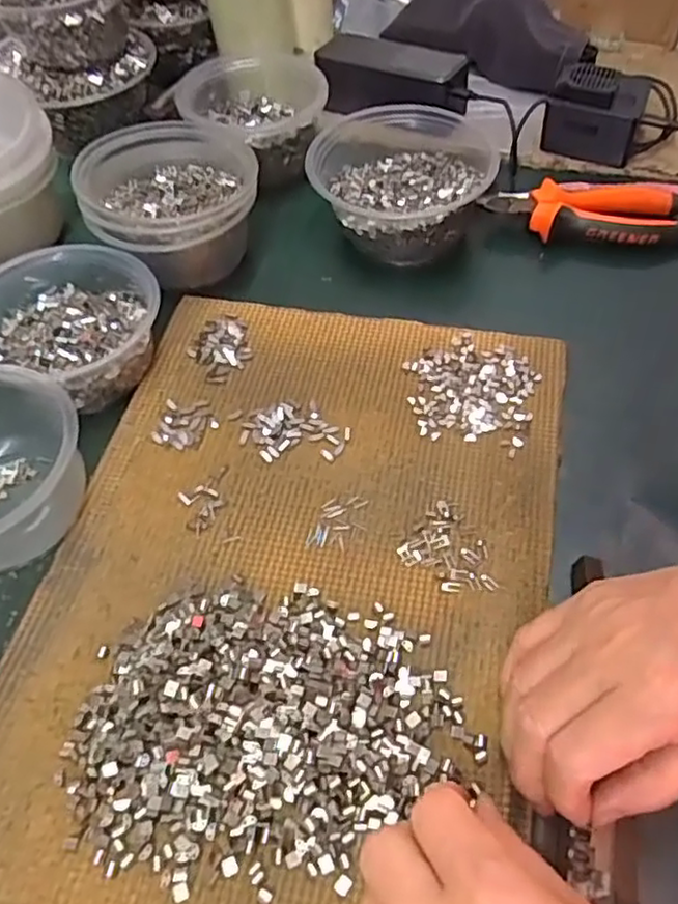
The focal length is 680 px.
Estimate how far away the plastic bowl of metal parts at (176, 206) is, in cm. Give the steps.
Endpoints: (72, 188), (257, 188)
Physical size ≈ 13.2 cm
Size in the image = 257 − 72 = 185 px
Depth = focal length × physical size / size in the image = 680 × 13.2 / 185 = 48.5 cm
